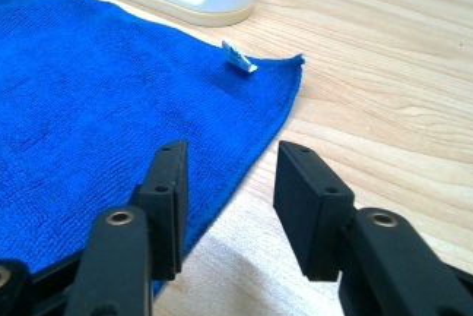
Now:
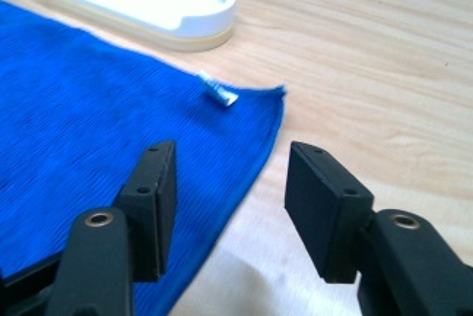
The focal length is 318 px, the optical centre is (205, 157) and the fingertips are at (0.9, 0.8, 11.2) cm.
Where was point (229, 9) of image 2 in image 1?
out of view
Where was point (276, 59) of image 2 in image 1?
[294, 35]
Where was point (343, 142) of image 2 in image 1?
[358, 110]
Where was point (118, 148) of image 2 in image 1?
[148, 106]
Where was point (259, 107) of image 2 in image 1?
[278, 76]
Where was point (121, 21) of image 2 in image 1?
out of view
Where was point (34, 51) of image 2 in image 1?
[67, 21]
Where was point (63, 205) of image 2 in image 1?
[98, 152]
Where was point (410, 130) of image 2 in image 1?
[422, 103]
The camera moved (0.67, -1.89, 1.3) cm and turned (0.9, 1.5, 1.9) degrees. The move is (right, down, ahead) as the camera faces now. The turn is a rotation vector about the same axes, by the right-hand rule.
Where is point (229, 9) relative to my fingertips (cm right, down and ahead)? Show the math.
Match in image 1: out of view, so can't triangulate
Depth by eye ~ 21.4 cm
Right of the camera = (x - centre x) * depth / focal length = (229 - 205) * 21.4 / 318 = 1.6 cm
Down from the camera = (y - centre y) * depth / focal length = (9 - 157) * 21.4 / 318 = -10.0 cm
Offset = (right, down, depth) - fingertips = (1.6, -10.0, 21.4) - (0.9, 0.8, 11.2) = (0.7, -10.8, 10.2) cm
Between the fingers? no
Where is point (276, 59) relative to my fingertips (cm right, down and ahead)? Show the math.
Match in image 1: (294, 35)
Lens distortion: small
Without the rotation = (294, 35) rotated by (-0.9, -1.5, -1.9) degrees = (281, 39)
Parallax in y = 39 - 59 = -20 px
Pixels from centre = 39 - 157 = -118 px
Depth = (focal length * move down - pixels from centre * move ahead) / parallax = (318 * (-1.89) - (-118) * 1.3) / (-20) = (-601.02 - (-153.4)) / (-20) = -447.62 / (-20) = 22.4 cm
Right of the camera = (x - centre x) * depth / focal length = (276 - 205) * 22.4 / 318 = 5.0 cm
Down from the camera = (y - centre y) * depth / focal length = (59 - 157) * 22.4 / 318 = -6.9 cm
Offset = (right, down, depth) - fingertips = (5.0, -6.9, 22.4) - (0.9, 0.8, 11.2) = (4.1, -7.7, 11.2) cm
Between the fingers? no
